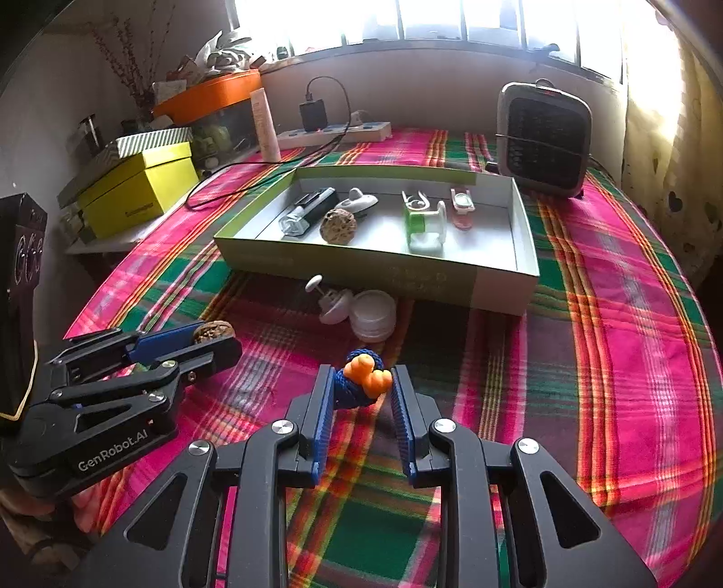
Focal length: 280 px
which nearer point x=136, y=226 or point x=208, y=368:
point x=208, y=368
est. distance point x=367, y=274 to point x=432, y=479:
13 centimetres
point x=252, y=264 to point x=136, y=226 straight line:
40 centimetres
further back: point x=256, y=458 or point x=367, y=274:
point x=367, y=274
farther item, point x=252, y=264 vs point x=432, y=479:
point x=252, y=264
point x=185, y=167 depth from viewpoint:
44 centimetres
